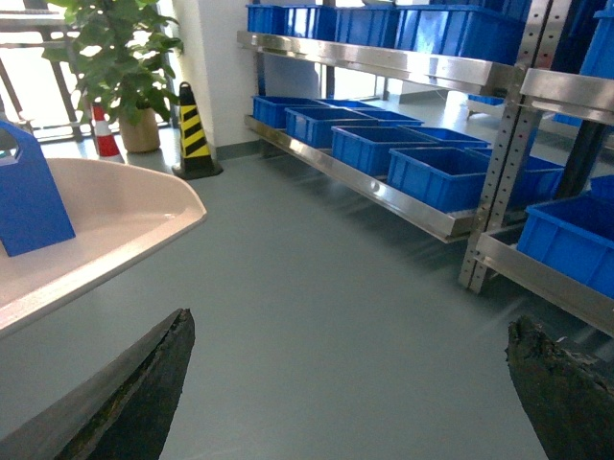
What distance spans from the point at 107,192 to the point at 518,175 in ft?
4.499

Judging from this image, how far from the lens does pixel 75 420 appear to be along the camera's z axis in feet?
0.207

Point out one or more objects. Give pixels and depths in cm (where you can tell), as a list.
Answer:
- potted plant (120, 67)
- tray (106, 225): 31.1 cm
- orange cone (105, 135)
- yellow-black cone (195, 135)

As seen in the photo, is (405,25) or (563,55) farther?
(405,25)

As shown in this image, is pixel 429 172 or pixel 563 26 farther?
pixel 429 172

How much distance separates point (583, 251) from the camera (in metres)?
1.111

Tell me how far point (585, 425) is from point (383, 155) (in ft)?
6.051

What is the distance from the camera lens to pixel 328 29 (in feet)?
6.395

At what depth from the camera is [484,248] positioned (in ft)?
4.568

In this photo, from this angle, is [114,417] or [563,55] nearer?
[114,417]

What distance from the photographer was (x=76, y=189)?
31.2 cm

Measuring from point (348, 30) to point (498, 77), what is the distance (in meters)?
0.840

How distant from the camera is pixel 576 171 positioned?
170.0cm

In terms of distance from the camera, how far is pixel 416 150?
1.790m

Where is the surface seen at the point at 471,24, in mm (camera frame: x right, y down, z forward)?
(507, -691, 1222)

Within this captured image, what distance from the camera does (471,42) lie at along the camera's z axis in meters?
1.254

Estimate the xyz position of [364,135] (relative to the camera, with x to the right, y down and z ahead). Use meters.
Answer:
(0.289, -0.593, 2.201)

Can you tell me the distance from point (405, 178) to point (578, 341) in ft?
2.944
